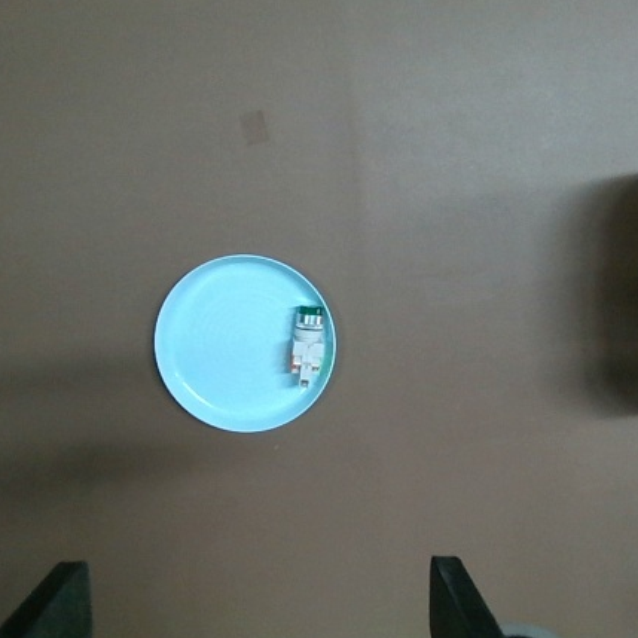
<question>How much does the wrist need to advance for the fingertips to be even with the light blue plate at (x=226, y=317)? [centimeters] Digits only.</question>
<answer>43.4</answer>
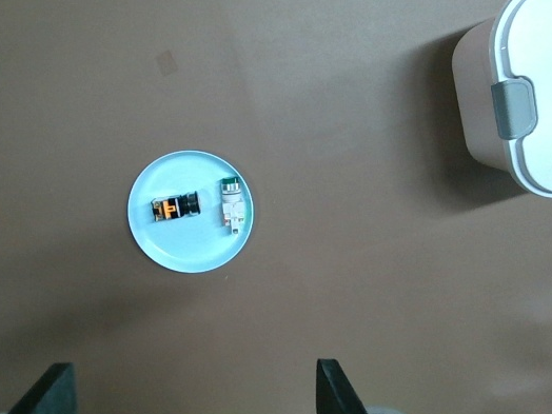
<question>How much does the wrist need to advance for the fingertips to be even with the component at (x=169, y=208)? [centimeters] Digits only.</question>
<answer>42.2</answer>
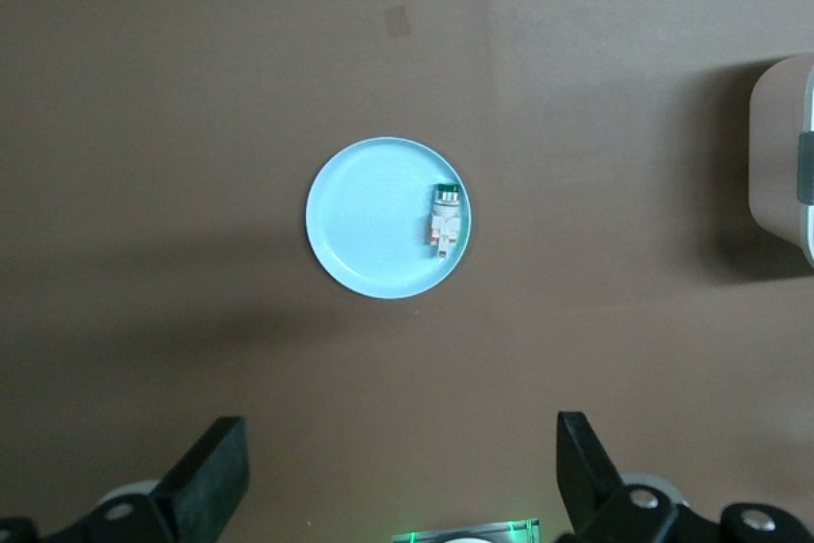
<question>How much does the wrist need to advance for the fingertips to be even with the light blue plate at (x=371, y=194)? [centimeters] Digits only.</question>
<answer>43.4</answer>
